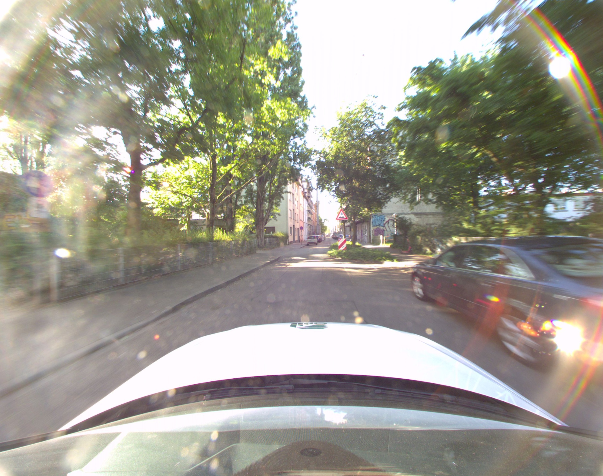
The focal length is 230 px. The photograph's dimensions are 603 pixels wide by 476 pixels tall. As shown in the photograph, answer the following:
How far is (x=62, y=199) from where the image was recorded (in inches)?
982

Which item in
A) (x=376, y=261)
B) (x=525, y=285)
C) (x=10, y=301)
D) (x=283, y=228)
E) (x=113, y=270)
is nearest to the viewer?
(x=525, y=285)

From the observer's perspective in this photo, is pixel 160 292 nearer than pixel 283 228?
Yes

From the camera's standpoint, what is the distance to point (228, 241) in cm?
1364

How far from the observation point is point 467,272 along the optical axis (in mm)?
3567

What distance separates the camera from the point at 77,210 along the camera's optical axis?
2649 cm

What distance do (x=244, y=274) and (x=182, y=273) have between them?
2.44 metres

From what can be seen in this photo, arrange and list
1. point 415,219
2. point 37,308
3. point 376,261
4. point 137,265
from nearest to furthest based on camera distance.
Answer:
point 37,308 < point 137,265 < point 376,261 < point 415,219

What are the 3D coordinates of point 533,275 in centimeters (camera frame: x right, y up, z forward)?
(263, -45, 261)

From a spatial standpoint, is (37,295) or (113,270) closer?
(37,295)

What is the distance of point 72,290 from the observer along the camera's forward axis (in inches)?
231

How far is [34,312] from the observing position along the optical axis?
4501 millimetres

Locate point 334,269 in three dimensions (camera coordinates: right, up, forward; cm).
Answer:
(128, -145, 1000)

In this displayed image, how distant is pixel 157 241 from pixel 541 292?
10150 millimetres

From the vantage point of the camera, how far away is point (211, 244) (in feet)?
37.8

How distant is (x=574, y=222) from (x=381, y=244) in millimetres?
18253

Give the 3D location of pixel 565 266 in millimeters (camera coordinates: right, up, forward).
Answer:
(3062, -348, 2658)

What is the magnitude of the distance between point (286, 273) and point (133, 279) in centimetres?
520

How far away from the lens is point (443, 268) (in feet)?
14.0

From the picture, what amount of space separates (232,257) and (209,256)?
2671 millimetres

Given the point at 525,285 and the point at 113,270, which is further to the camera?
the point at 113,270

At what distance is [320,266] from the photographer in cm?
1090

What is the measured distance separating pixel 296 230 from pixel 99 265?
36.5m
